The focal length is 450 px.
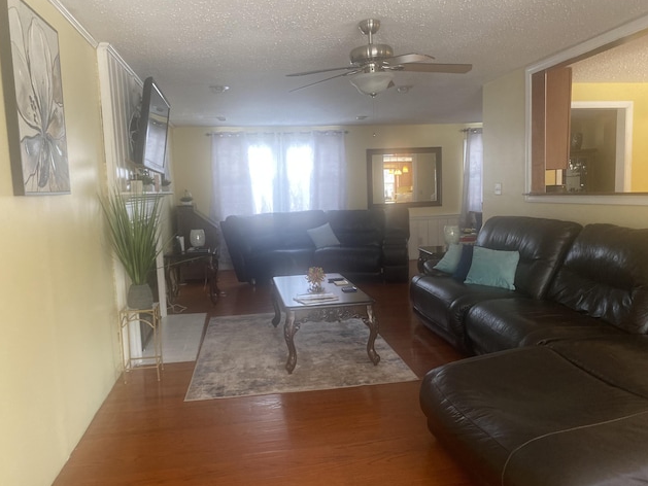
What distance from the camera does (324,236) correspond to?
639 cm

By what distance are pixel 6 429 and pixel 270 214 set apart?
516cm

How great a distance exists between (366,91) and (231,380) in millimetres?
2140

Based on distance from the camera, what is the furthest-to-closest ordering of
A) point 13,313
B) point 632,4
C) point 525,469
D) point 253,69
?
point 253,69 → point 632,4 → point 13,313 → point 525,469

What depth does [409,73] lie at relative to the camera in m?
4.07

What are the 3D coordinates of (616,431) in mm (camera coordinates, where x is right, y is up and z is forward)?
(982, -634, 1506)

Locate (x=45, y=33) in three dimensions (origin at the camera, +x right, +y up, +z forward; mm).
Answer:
(-1328, 1001, 2143)

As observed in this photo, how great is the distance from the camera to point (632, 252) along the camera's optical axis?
2.66 meters

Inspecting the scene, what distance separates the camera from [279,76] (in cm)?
404

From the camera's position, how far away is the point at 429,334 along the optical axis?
3.90 m

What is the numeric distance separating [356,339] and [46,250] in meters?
2.46

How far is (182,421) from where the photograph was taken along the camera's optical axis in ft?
8.33

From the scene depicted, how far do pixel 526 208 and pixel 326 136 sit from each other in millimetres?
3796

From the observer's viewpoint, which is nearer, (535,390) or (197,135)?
(535,390)

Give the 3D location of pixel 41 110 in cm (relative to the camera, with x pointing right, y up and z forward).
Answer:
(-127, 59, 201)

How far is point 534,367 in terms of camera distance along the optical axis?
2074 millimetres

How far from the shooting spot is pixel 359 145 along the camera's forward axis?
24.4 feet

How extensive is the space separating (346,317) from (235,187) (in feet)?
14.7

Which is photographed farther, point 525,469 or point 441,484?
point 441,484

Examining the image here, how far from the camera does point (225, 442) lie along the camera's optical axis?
2.32 meters

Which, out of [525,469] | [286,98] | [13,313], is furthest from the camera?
[286,98]

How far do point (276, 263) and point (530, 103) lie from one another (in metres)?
3.50

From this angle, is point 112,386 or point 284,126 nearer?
point 112,386
